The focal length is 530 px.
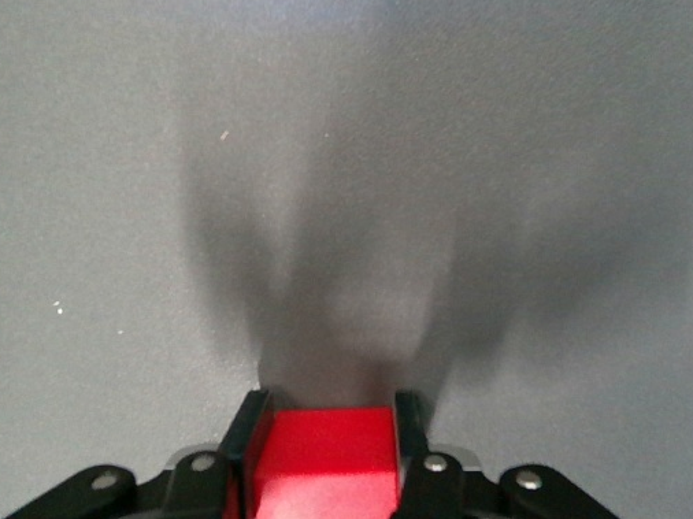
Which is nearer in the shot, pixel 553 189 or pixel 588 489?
pixel 553 189

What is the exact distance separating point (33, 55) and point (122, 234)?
5.2cm

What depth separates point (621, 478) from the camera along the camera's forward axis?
16.1 cm

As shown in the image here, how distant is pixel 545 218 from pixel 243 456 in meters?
0.097

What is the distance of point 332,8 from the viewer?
0.129m

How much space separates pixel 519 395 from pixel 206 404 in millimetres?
94

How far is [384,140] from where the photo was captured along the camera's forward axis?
13.7 centimetres

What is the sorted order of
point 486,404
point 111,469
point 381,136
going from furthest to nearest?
point 486,404 → point 381,136 → point 111,469

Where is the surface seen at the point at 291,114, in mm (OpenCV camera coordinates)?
(-14, -38, 137)

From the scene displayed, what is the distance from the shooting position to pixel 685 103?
12.9 centimetres

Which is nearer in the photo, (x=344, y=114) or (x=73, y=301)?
(x=344, y=114)

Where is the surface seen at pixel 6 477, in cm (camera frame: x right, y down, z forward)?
(-11.2, 7.2, 17.7)

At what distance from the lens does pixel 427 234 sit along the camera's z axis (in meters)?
0.143

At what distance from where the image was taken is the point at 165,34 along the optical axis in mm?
133

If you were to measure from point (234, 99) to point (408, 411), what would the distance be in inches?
3.76

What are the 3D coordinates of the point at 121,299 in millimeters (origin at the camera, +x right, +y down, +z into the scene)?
(-66, 12, 156)

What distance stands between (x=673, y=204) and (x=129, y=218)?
0.481 feet

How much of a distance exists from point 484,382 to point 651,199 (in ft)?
0.222

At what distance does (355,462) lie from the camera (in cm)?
13.0

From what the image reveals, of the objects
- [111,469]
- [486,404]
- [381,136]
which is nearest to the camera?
[111,469]

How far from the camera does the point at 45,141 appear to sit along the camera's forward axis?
0.472ft

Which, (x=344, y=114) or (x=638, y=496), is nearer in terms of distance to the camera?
(x=344, y=114)

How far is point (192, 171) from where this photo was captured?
143 millimetres
